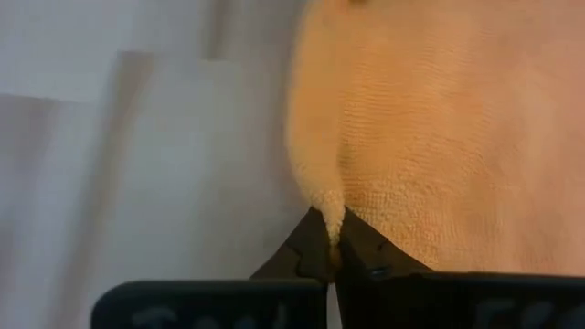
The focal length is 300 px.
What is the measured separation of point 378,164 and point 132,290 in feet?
0.309

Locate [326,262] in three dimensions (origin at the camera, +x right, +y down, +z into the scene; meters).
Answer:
(0.008, 0.022, 0.068)

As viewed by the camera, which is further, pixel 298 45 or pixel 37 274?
pixel 298 45

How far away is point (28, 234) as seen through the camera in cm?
9.7

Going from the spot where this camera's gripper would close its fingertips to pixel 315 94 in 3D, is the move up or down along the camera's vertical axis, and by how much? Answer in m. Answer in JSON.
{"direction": "up", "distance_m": 0.046}

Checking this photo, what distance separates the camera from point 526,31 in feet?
0.442

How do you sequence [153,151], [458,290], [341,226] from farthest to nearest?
[153,151], [341,226], [458,290]

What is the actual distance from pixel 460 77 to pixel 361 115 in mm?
50

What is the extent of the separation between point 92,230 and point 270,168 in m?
0.063

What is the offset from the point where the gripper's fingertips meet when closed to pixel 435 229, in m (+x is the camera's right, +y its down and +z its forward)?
(0.042, 0.005, 0.000)

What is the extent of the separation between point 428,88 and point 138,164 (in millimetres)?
118

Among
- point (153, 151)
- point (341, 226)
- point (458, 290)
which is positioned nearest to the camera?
point (458, 290)

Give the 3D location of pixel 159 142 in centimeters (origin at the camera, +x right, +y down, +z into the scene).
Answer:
(-4.9, -0.9, 10.8)

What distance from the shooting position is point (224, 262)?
0.099 m

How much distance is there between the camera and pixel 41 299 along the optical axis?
0.092 meters

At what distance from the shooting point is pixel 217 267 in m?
0.098

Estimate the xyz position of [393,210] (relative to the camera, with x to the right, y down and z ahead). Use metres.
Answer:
(0.037, 0.016, 0.108)

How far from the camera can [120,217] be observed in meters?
0.100

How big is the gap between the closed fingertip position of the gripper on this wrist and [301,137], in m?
0.030

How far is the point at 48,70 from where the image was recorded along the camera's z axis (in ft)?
0.366

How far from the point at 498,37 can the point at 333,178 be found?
0.343 feet

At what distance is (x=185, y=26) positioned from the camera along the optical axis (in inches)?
4.73

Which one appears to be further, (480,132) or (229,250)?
(480,132)

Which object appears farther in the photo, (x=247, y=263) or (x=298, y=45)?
(x=298, y=45)

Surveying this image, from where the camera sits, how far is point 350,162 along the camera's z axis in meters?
0.112

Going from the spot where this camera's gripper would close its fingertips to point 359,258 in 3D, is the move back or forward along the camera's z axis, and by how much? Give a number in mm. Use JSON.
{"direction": "back", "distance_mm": 42}

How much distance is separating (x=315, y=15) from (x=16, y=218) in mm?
133
